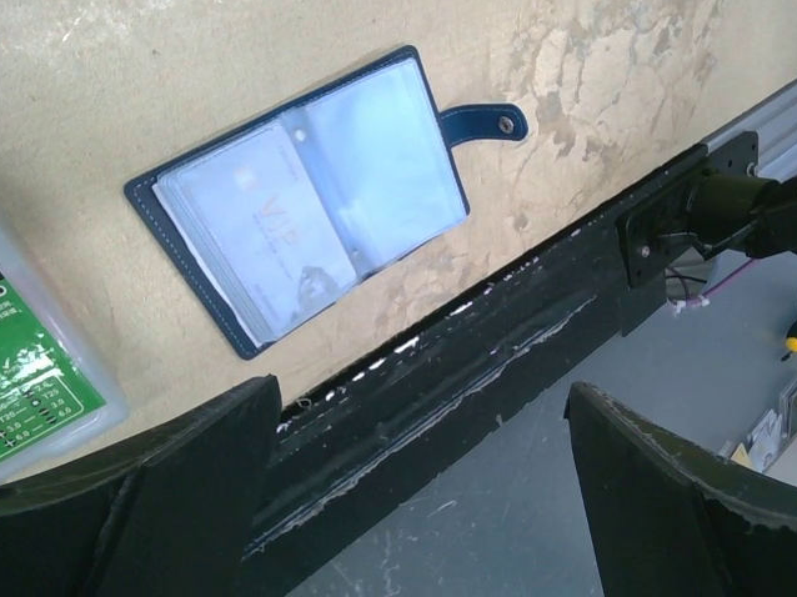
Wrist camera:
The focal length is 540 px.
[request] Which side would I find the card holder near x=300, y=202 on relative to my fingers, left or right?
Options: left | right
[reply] left
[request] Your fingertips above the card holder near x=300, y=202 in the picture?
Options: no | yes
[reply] no
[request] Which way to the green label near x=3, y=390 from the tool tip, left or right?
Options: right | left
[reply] left
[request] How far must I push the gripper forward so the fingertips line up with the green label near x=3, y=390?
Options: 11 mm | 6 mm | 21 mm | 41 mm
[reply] 21 mm
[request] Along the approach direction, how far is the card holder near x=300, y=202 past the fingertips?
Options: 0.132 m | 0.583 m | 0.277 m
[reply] 0.132 m
